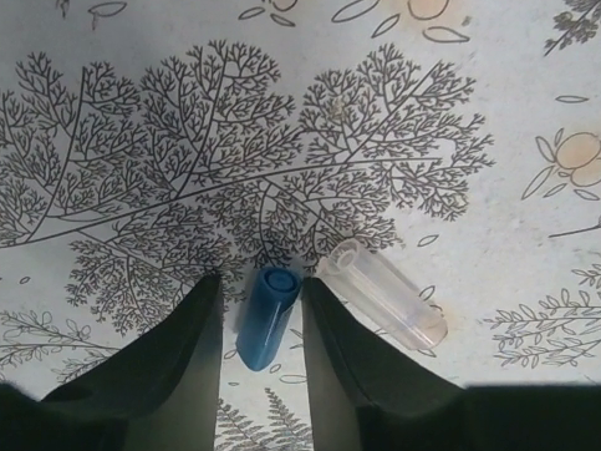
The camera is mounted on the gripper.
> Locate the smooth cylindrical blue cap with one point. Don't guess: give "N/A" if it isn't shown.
(266, 320)
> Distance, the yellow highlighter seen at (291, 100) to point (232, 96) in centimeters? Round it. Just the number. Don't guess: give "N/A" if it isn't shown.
N/A
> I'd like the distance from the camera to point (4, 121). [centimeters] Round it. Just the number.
12
